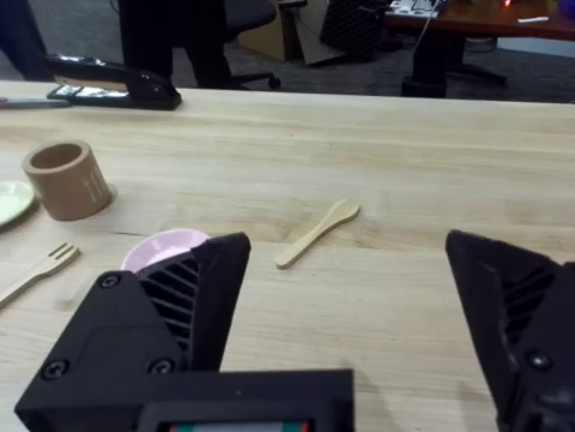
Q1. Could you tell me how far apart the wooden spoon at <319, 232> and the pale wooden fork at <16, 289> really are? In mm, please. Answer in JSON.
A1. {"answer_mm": 255}

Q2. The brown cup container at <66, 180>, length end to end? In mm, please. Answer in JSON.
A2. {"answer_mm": 80}

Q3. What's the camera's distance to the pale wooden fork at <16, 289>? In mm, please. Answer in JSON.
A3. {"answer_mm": 359}

